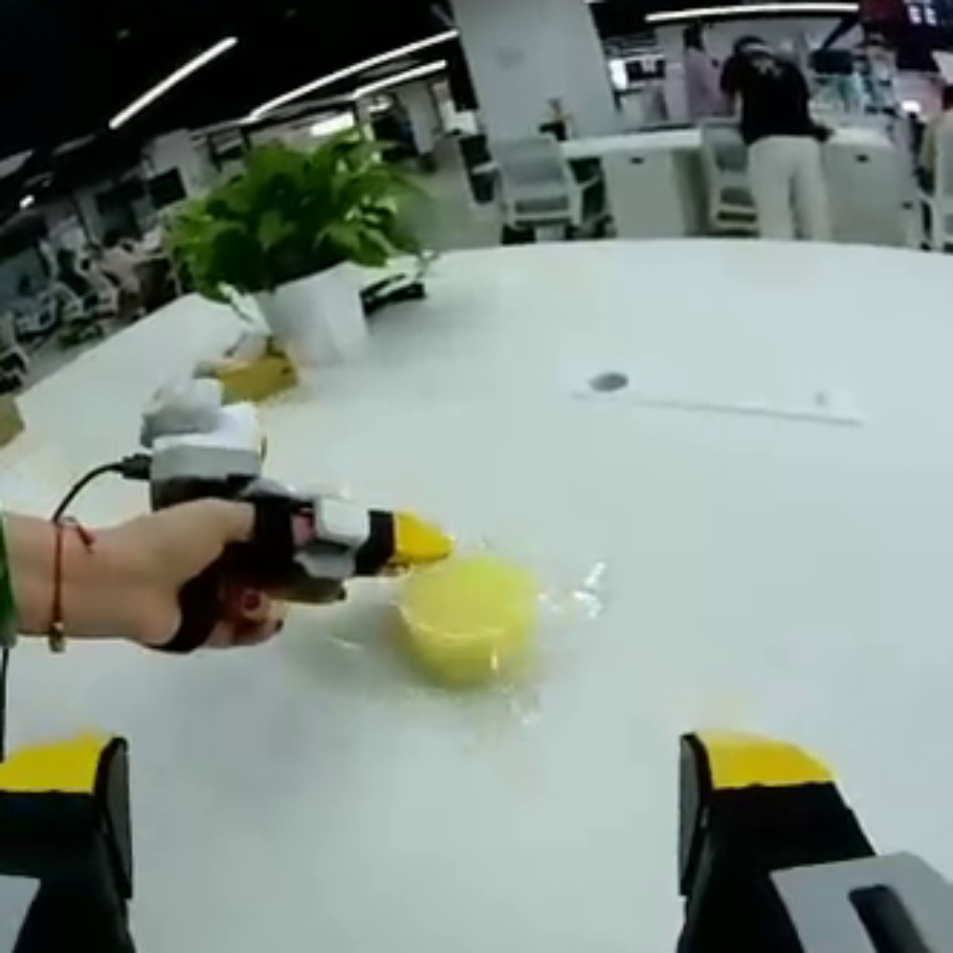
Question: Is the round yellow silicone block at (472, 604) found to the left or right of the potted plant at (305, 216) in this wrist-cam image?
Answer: right

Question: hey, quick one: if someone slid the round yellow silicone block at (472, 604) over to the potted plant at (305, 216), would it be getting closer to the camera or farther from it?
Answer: farther

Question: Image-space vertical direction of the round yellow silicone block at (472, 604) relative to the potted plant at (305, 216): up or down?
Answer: down

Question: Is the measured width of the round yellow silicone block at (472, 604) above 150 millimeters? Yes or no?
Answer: no

